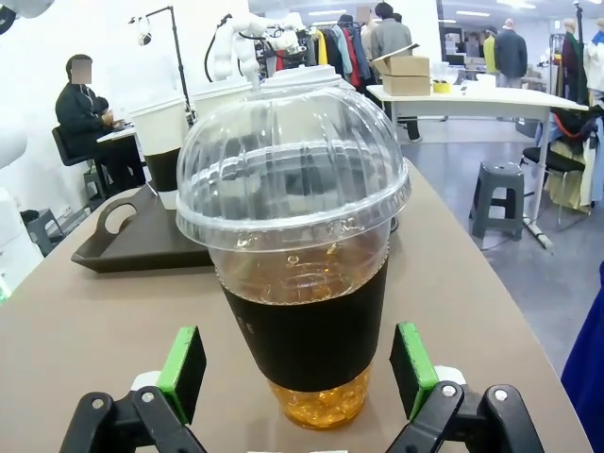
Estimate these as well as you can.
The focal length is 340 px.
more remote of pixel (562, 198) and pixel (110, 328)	Pixel (562, 198)
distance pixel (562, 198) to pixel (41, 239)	13.2 feet
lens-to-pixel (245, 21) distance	5.8 feet
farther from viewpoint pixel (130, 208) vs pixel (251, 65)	Pixel (251, 65)
